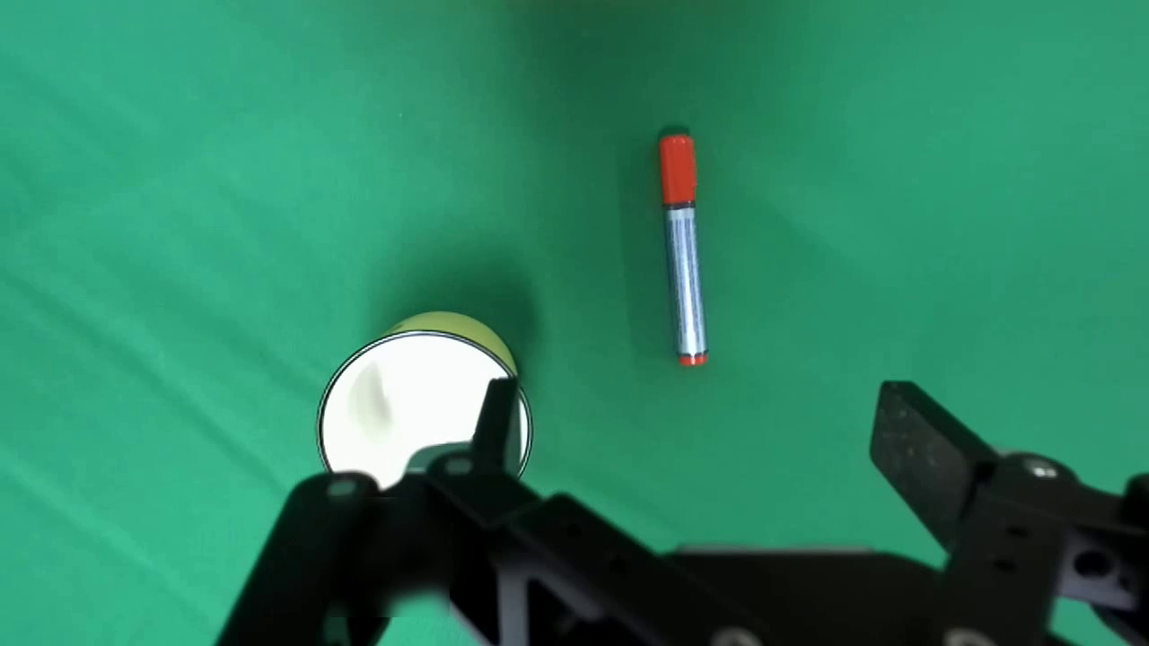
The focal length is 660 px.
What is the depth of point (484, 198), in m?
0.37
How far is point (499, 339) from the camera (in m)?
0.36
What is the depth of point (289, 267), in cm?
36.3
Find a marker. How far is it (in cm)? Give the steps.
Position in the image: (676, 144)
Opposite edges: (675, 134), (693, 365)
Apparent size = sqrt((693 - 675)**2 + (365 - 134)**2) = 232 px
Real size ~ 13.1 cm
Distance from the camera = focal length * real size / apparent size = 660 * 13.1 / 232 = 37.3 cm
